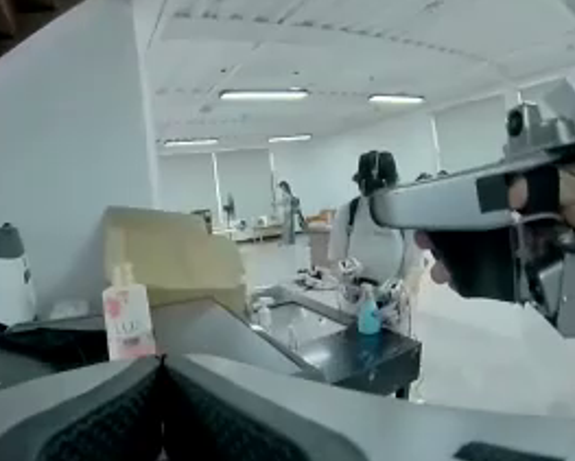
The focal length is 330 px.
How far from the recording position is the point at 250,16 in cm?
249.5

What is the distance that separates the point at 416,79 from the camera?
197.70 inches

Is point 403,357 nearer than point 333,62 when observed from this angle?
Yes

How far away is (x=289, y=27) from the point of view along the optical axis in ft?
9.274

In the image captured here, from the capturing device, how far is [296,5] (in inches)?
97.21

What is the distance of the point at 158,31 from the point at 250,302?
75.32 inches

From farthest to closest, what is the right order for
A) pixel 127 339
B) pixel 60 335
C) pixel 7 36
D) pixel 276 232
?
pixel 276 232 → pixel 7 36 → pixel 60 335 → pixel 127 339

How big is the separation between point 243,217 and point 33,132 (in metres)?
5.254

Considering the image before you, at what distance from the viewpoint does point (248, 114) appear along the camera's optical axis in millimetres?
5429

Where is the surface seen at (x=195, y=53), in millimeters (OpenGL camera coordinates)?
(-810, 1776, -2933)

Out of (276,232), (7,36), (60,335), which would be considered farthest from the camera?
(276,232)

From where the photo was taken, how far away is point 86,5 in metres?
1.309

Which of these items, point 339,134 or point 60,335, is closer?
point 60,335

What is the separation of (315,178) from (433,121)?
98.94 inches

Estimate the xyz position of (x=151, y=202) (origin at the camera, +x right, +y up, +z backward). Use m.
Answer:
(-0.727, 0.152, -1.691)

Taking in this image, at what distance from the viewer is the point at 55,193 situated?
52.91 inches

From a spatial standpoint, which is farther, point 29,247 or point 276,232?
point 276,232

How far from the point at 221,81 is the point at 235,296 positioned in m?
3.411

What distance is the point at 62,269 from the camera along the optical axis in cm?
140.1

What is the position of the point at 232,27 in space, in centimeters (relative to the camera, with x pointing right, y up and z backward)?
(-35.2, 171.0, -249.0)

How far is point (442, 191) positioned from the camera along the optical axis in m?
0.181

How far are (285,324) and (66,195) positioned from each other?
125.2 cm

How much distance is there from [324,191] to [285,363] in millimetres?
6419
